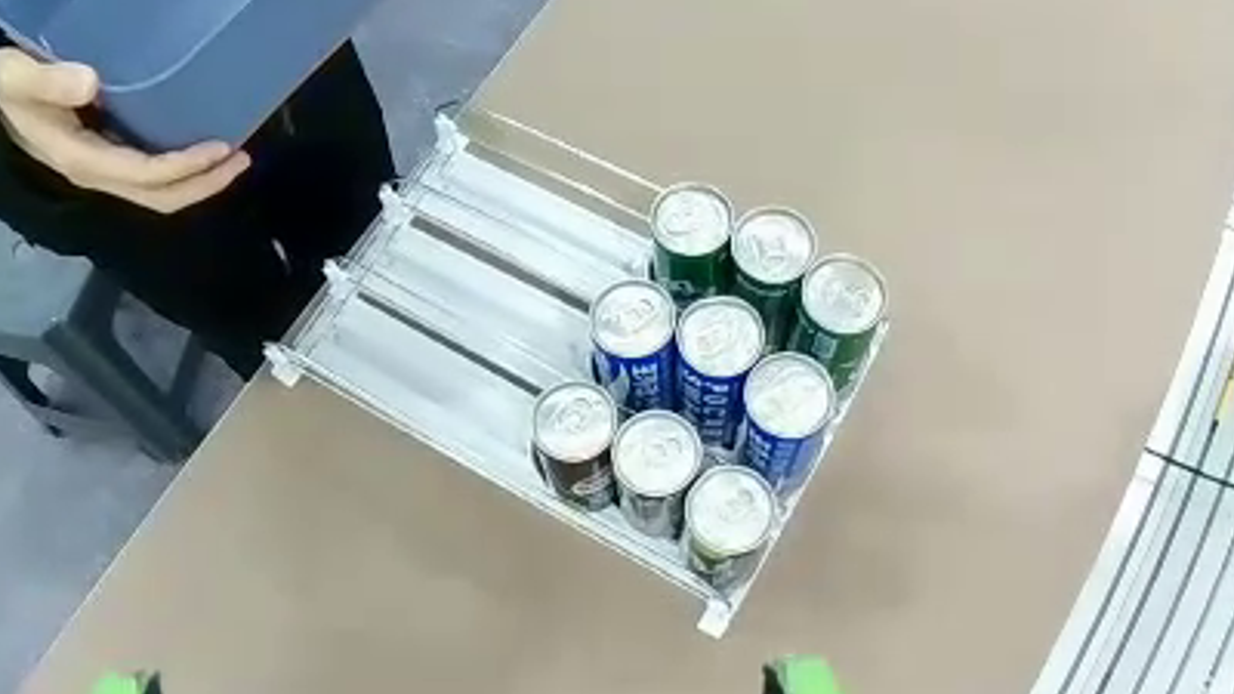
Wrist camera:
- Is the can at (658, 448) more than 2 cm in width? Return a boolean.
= True
